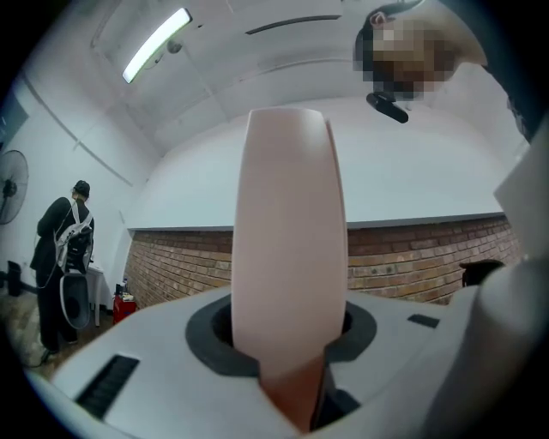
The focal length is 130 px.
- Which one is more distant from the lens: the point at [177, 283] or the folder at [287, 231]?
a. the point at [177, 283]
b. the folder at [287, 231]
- a.
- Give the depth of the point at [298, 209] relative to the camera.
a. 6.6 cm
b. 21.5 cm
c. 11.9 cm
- a.
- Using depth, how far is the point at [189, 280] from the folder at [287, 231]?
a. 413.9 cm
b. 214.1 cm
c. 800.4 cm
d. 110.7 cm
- d.
